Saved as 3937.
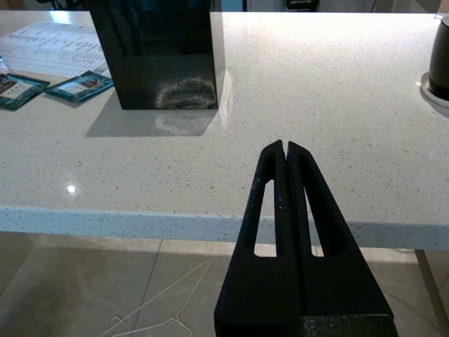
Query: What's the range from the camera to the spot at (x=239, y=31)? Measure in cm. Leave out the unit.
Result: 67.7
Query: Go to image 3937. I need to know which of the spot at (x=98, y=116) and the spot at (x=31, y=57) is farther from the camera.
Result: spot at (x=31, y=57)
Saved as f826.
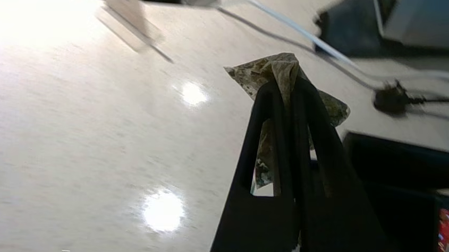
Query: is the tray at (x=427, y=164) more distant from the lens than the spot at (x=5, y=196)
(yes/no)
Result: No.
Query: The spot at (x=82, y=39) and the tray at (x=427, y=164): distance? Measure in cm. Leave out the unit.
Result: 43.3
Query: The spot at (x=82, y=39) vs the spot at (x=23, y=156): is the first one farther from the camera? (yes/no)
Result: Yes.
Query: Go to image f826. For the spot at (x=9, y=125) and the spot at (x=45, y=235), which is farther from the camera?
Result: spot at (x=9, y=125)
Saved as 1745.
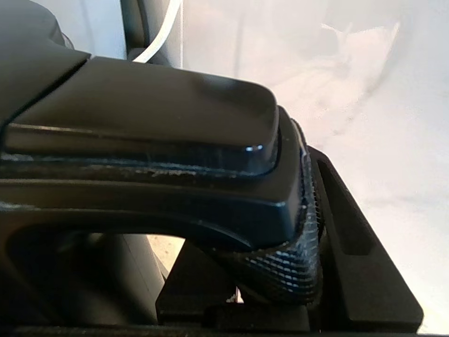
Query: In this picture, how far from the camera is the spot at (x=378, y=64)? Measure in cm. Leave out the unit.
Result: 18.1
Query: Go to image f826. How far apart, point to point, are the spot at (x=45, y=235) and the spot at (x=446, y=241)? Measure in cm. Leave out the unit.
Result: 35.9
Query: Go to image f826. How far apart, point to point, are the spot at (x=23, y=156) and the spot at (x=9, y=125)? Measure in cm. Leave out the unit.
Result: 4.5
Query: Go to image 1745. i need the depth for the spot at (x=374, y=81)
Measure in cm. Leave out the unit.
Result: 18.9
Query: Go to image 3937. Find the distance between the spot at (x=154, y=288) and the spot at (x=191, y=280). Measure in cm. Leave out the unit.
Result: 14.0
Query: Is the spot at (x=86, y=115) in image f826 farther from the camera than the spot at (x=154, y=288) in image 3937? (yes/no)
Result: No.
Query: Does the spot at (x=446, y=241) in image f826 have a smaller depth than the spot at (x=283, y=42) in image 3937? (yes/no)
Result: Yes.
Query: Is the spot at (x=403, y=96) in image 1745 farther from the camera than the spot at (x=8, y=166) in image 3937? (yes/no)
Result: No.
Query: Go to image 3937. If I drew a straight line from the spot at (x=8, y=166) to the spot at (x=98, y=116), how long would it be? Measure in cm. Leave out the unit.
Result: 12.1
